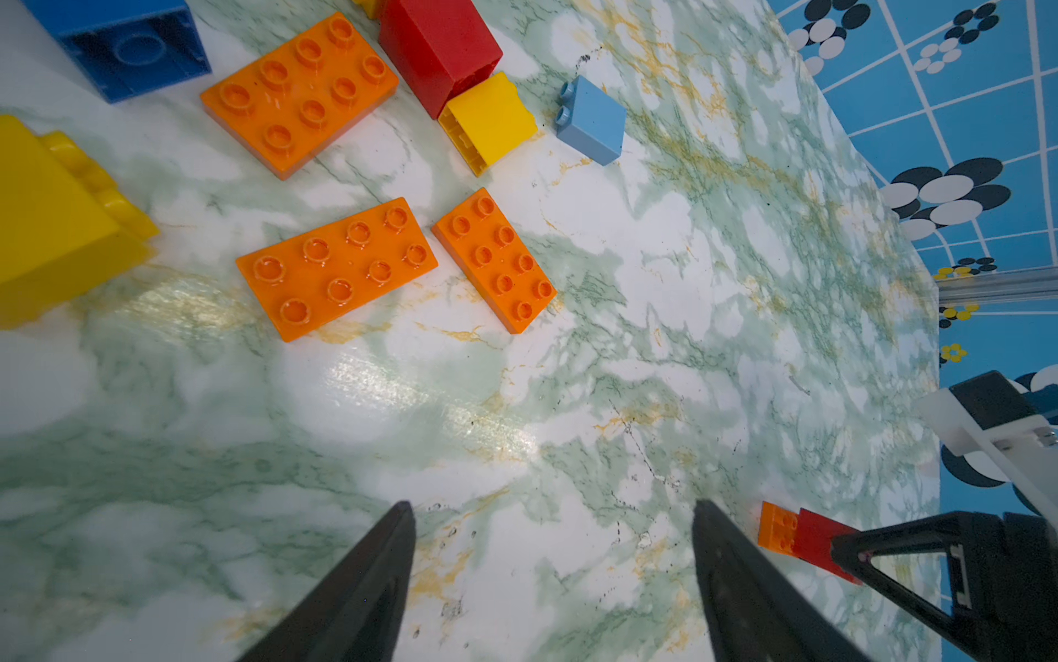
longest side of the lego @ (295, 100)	6.5 cm.
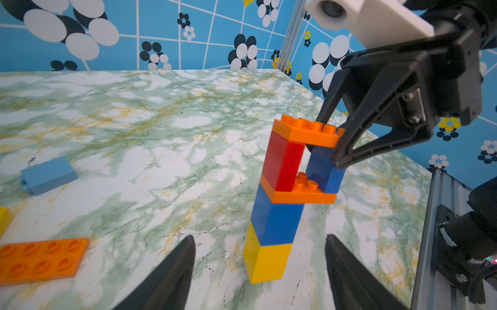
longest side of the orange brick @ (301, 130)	5.3 cm.
